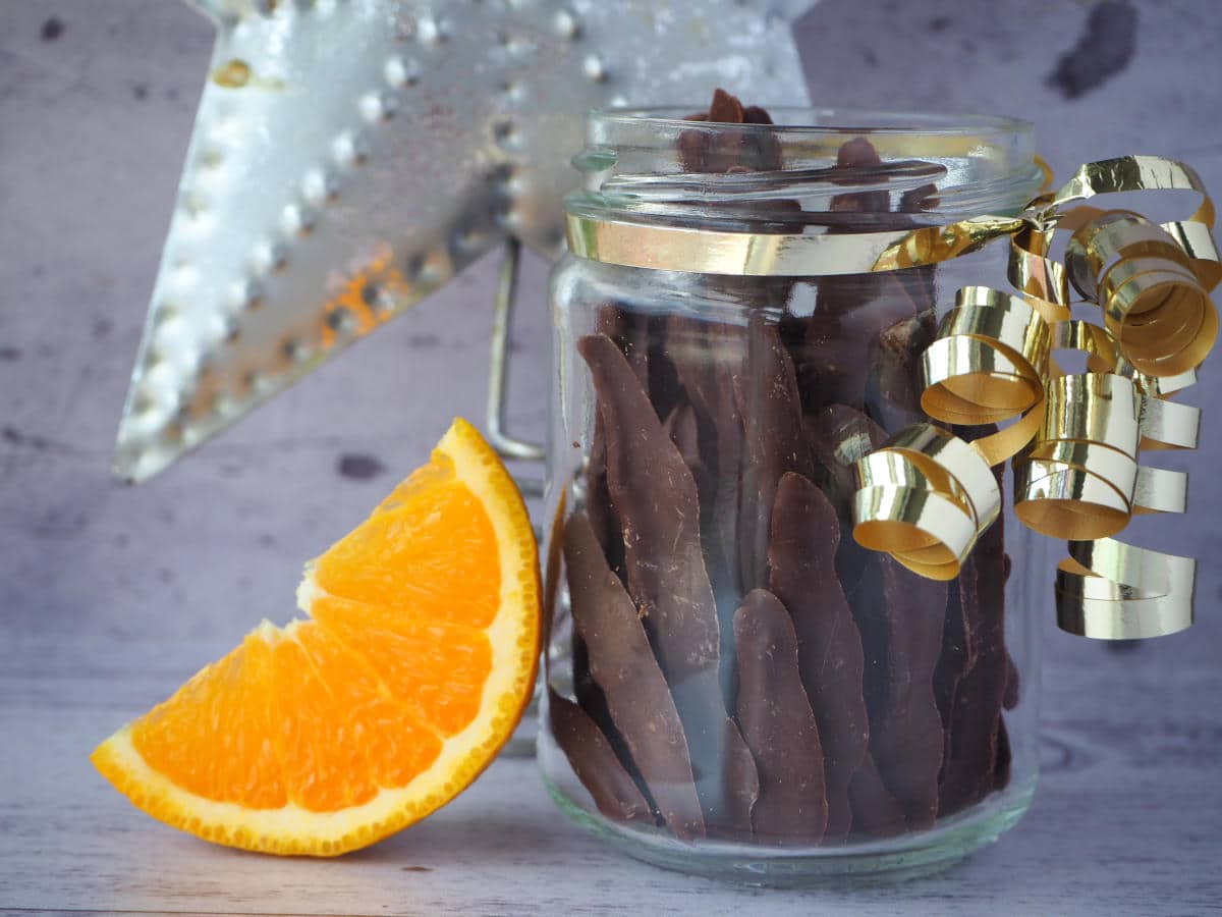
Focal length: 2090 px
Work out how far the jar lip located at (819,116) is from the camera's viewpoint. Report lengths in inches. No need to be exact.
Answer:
The jar lip located at (819,116) is at a depth of 14in.
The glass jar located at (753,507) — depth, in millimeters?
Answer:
Measured from the camera, the glass jar located at (753,507) is 304mm away.
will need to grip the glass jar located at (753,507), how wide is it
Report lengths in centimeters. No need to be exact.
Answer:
The true width of the glass jar located at (753,507) is 7cm.
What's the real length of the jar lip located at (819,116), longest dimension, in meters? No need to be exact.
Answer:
The overall length of the jar lip located at (819,116) works out to 0.07m.
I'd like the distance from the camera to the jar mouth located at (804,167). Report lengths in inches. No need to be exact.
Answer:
The jar mouth located at (804,167) sits 12in from the camera.
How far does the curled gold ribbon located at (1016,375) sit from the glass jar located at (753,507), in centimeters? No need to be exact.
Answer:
The glass jar located at (753,507) and the curled gold ribbon located at (1016,375) sit about 4cm from each other.
